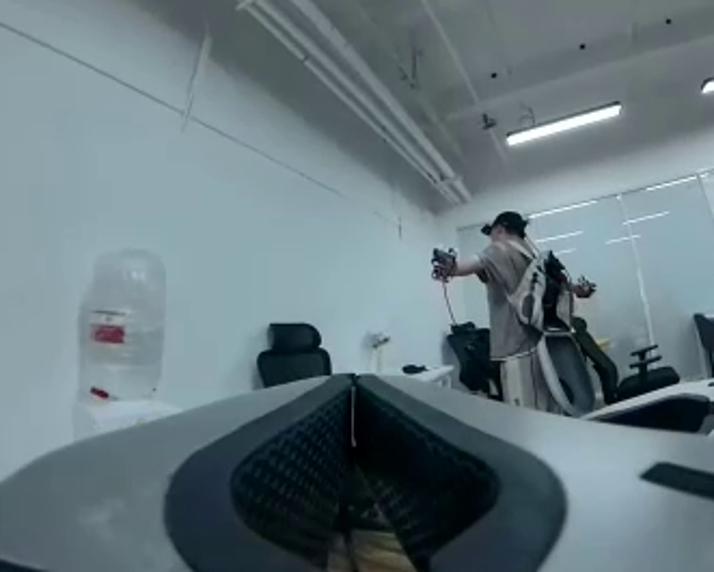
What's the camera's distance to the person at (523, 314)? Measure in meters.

1.630 m

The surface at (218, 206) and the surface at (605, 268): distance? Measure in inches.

163.3 in

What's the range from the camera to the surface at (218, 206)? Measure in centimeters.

149.3 cm

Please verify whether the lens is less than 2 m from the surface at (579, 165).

no

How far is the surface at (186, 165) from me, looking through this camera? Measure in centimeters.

133.6 cm

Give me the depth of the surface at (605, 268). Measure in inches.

134.8 in

